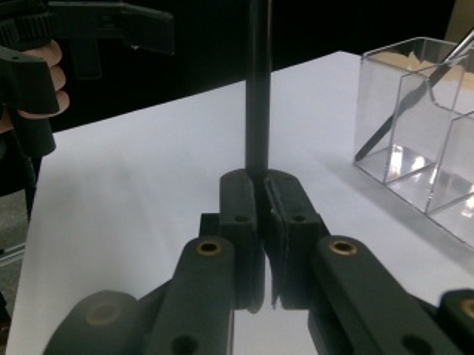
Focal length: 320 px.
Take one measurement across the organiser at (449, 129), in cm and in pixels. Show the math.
Actual size ≈ 13.7 cm
Edge pixels: (448, 42), (448, 231)
Size in pixels = 231 - 42 = 189 px
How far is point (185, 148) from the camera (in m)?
0.369
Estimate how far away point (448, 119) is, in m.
0.189
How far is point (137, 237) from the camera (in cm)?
26.6
